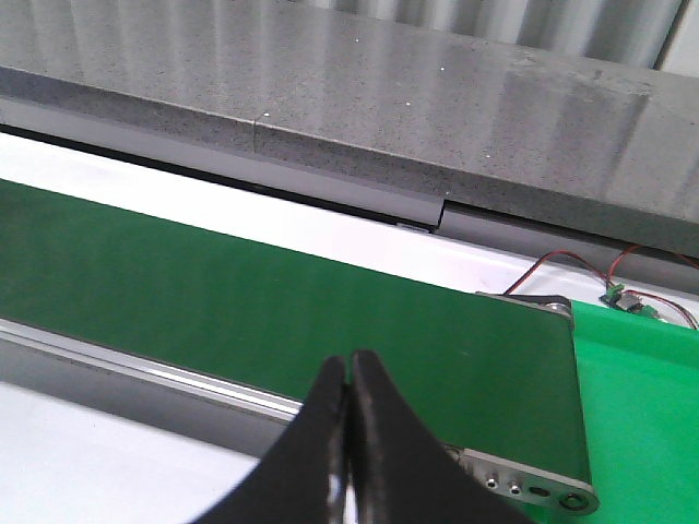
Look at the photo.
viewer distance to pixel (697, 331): 0.49 m
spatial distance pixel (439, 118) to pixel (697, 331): 0.36 m
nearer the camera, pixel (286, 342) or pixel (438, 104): Pixel (286, 342)
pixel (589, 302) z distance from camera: 0.56 m
